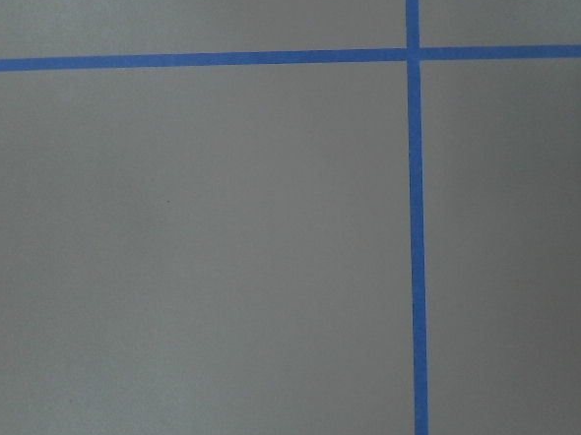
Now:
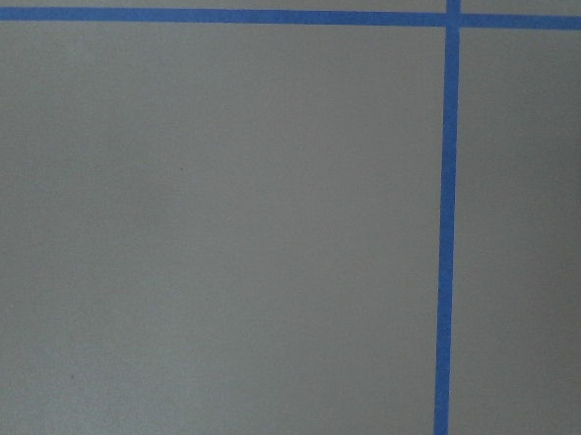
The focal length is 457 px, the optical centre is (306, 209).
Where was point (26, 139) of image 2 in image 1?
[23, 179]
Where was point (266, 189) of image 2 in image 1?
[247, 216]
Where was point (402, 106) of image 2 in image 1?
[370, 135]
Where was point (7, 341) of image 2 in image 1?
[9, 369]
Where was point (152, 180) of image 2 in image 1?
[141, 212]
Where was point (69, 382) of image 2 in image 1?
[68, 406]
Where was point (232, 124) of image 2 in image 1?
[214, 157]
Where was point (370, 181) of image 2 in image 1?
[344, 205]
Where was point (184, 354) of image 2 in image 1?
[176, 375]
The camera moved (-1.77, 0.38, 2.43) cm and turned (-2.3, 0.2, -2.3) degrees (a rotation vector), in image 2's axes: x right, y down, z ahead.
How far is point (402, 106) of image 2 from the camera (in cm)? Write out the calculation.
In image 1: (370, 135)
Lens distortion: small
Without the rotation = (370, 135) rotated by (2.3, -0.2, 2.3) degrees = (372, 119)
Shift in x = 372 - 402 = -30 px
Pixels from centre = 372 - 306 = 66 px
Depth = (focal length × move right - pixels from centre × move ahead) / shift = (457 × (-1.77) - 66 × 2.43) / (-30) = (-808.89 - 160.38) / (-30) = -969.27 / (-30) = 32.3 cm
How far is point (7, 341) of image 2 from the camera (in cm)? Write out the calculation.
In image 1: (9, 369)
Lens distortion: small
Without the rotation = (9, 369) rotated by (2.3, -0.2, 2.3) degrees = (5, 337)
Shift in y = 337 - 341 = -4 px, too small to triangulate
Depth ≈ 33.6 cm
